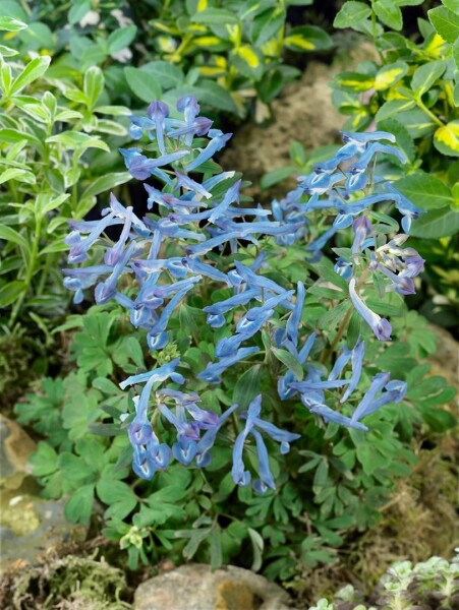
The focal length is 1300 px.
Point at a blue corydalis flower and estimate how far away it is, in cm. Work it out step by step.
Location: (261, 448)
Edge pixels: (255, 490), (261, 394)
Apparent size = √((261 − 255)² + (490 − 394)²) = 96 px
Actual size ≈ 2.8 cm
Depth = focal length × actual size ÷ apparent size = 1300 × 2.8 ÷ 96 = 37.9 cm
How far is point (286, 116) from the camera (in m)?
0.590
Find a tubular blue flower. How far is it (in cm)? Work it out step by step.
Location: (239, 444)
Edge pixels: (236, 484), (259, 394)
Apparent size = √((259 − 236)² + (484 − 394)²) = 93 px
Actual size ≈ 2.7 cm
Depth = focal length × actual size ÷ apparent size = 1300 × 2.7 ÷ 93 = 37.7 cm
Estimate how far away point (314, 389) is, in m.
0.377
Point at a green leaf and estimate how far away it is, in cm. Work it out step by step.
Location: (78, 140)
Edge pixels: (47, 138), (107, 144)
Apparent size = √((107 − 47)² + (144 − 138)²) = 60 px
Actual size ≈ 2.0 cm
Depth = focal length × actual size ÷ apparent size = 1300 × 2.0 ÷ 60 = 43.3 cm
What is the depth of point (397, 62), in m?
0.443
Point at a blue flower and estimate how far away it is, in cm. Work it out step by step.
Location: (369, 315)
Edge pixels: (349, 282), (389, 340)
Apparent size = √((389 − 349)² + (340 − 282)²) = 70 px
Actual size ≈ 1.9 cm
Depth = focal length × actual size ÷ apparent size = 1300 × 1.9 ÷ 70 = 35.3 cm
